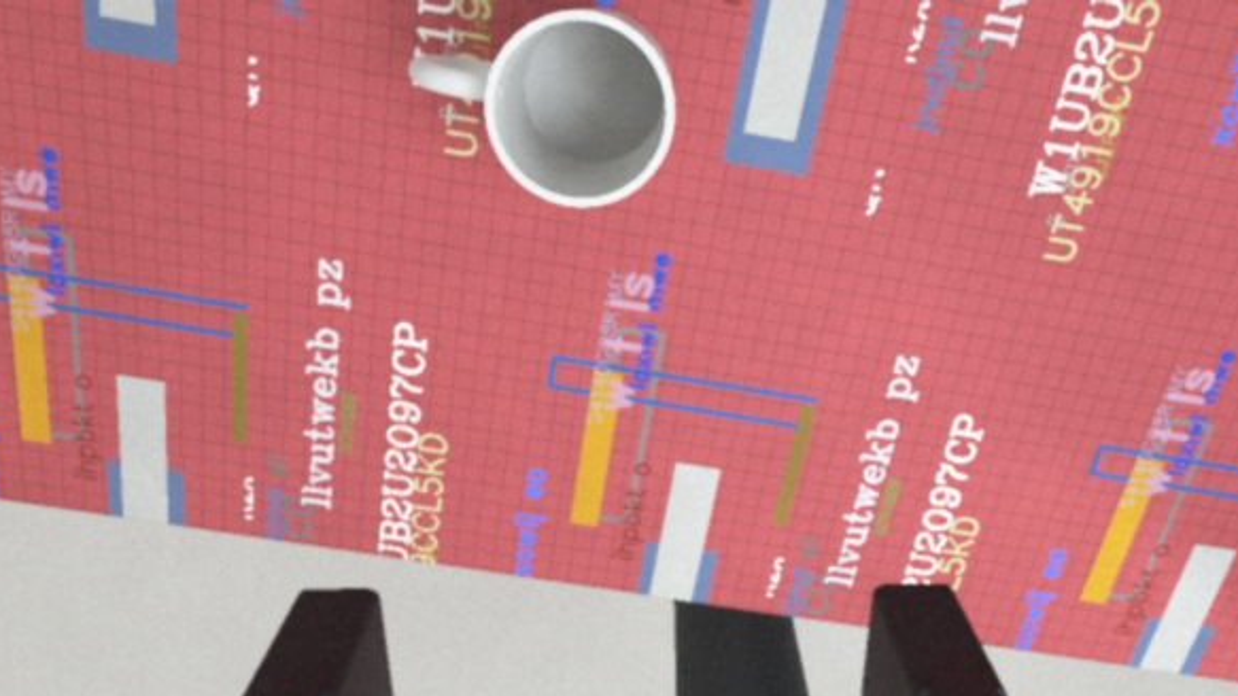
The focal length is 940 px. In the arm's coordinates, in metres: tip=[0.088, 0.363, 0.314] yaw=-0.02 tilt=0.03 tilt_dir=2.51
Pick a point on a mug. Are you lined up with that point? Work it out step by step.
Mug: at (570, 102)
Going straight down, the gripper lands at: (651, 174)
Error right in the image ≈ -0.037 m
Error up in the image ≈ 0.033 m
Image right, in the arm's axes = (cos(yaw), sin(yaw)) = (cos(-0.02), sin(-0.02)) = (1.000, -0.020)
Image up, in the arm's axes = (-sin(yaw), cos(yaw)) = (0.020, 1.000)
Move = error right × image right + error up × image up = -0.037 × (1.000, -0.020) + 0.033 × (0.020, 1.000) = (-0.036, 0.034) m
New position = tip + move = (0.088, 0.363) + (-0.036, 0.034) = (0.052, 0.397) m
Distance to move = √((-0.036)² + 0.034²) = 0.050 m
Lined up (within 0.02 m)? 0.050 ≥ 0.02, so no
